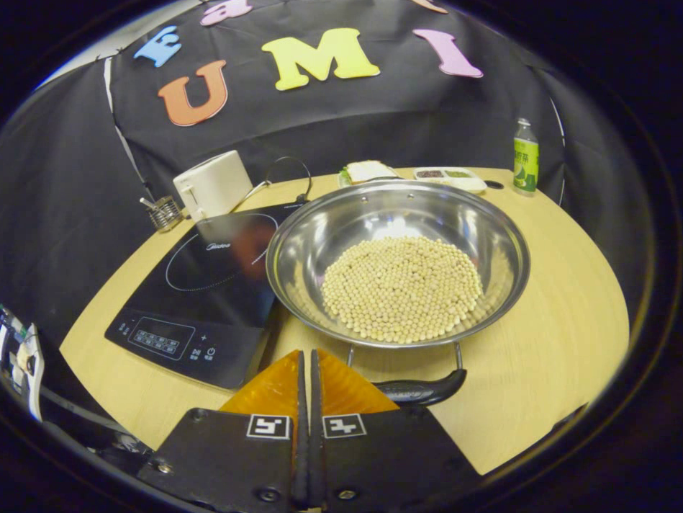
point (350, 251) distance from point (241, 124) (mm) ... 709
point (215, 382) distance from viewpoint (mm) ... 148
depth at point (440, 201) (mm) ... 305
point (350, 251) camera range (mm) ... 311
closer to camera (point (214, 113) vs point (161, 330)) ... point (161, 330)
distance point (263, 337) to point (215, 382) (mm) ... 67
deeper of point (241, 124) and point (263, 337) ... point (241, 124)
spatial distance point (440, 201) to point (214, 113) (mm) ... 810
